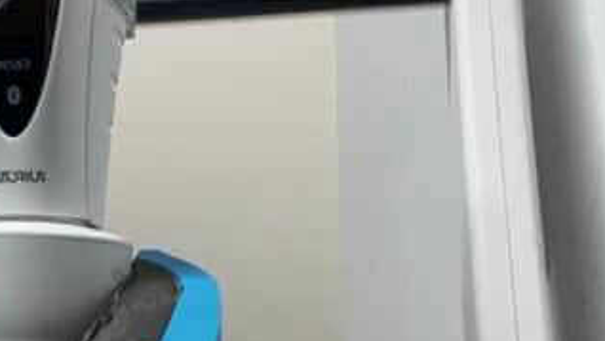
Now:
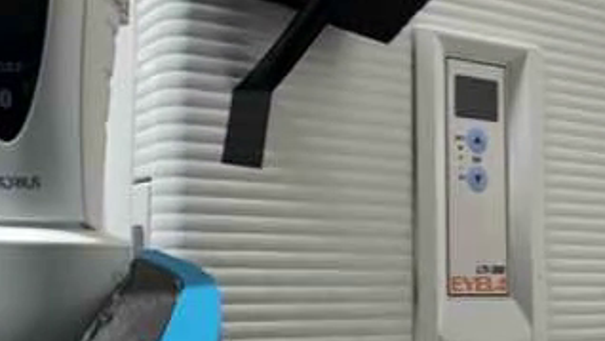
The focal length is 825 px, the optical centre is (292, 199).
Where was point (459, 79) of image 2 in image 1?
out of view
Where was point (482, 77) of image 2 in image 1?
out of view
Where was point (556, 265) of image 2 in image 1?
out of view
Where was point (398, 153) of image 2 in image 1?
out of view
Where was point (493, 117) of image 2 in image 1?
out of view
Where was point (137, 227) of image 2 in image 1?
out of view
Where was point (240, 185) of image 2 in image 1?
out of view
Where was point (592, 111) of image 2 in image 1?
out of view
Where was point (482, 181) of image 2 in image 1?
out of view
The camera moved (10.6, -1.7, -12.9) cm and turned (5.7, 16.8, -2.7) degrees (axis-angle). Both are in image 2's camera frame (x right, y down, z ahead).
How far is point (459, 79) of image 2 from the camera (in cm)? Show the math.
Match in image 1: out of view, so can't triangulate
Depth ≈ 40.8 cm
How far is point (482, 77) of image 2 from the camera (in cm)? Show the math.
Match in image 1: out of view, so can't triangulate
Depth ≈ 41.5 cm
